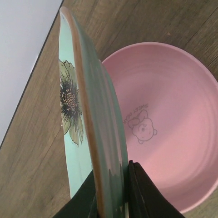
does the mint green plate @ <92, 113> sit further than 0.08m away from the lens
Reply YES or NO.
NO
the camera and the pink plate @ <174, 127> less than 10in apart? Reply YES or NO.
YES
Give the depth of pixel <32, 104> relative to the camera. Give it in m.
Roughly 0.420m.
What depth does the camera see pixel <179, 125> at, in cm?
Looks like 19.7cm.
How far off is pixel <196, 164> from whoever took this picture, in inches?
Close to 7.2in.
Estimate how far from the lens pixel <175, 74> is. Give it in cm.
Around 19.7cm.
